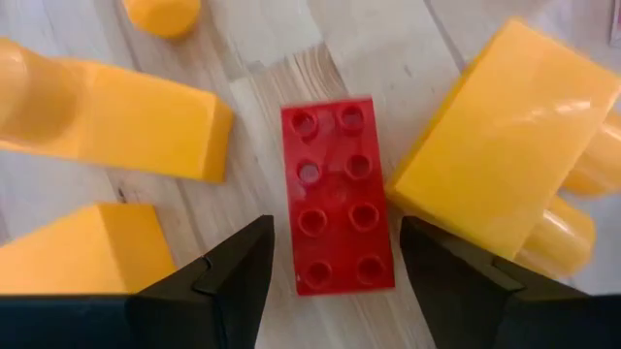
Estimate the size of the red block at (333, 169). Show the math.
Real size ≈ 5.9 cm
Edges: (327, 103), (346, 292)
Size in the image = √((346 − 327)² + (292 − 103)²) = 190 px
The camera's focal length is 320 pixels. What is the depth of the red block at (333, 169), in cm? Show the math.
Distance = focal length × real size / size in the image = 320 × 5.9 / 190 = 9.9 cm
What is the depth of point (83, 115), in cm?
9.7
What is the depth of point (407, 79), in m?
0.12
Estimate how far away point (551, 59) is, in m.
0.09
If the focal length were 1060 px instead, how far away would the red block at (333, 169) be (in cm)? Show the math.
Distance = focal length × real size / size in the image = 1060 × 5.9 / 190 = 32.9 cm
